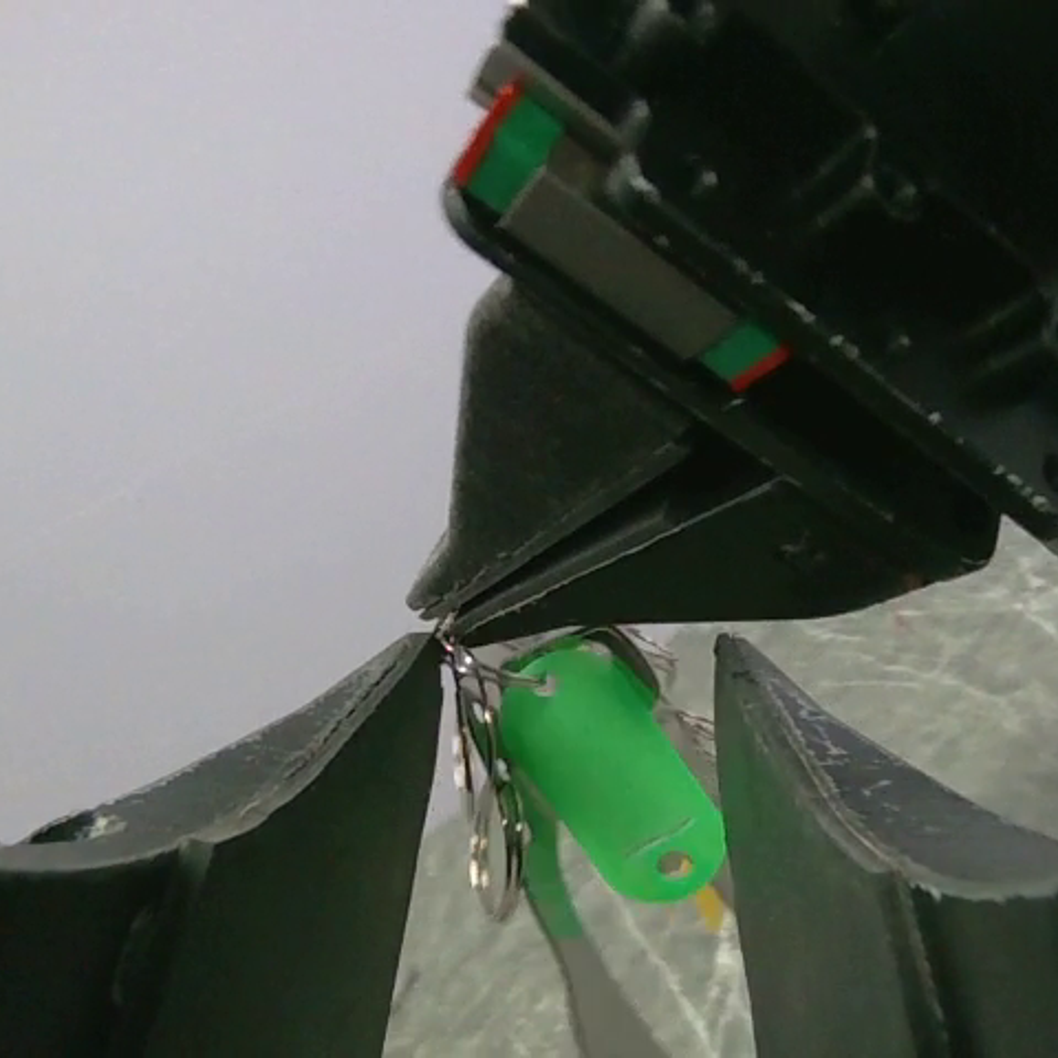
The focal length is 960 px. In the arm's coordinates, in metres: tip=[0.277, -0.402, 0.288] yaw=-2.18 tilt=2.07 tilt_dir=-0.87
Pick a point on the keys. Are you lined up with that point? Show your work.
Keys: pixel (488, 794)
Going straight down, the gripper lands at: (585, 665)
Gap right in the image ≈ -0.021 m
Gap up in the image ≈ -0.008 m
Image right, in the arm's axes = (cos(yaw), sin(yaw)) = (cos(-2.18), sin(-2.18)) = (-0.572, -0.820)
Image up, in the arm's axes = (-sin(yaw), cos(yaw)) = (0.820, -0.572)
Move = gap right × image right + gap up × image up = -0.021 × (-0.572, -0.820) + (-0.008) × (0.820, -0.572) = (0.005, 0.022) m
Goal = tip + move = (0.277, -0.402) + (0.005, 0.022) = (0.282, -0.380) m
Length of the move = √(0.005² + 0.022²) = 0.023 m
Lined up (within 0.02 m)? 0.023 ≥ 0.02, so no
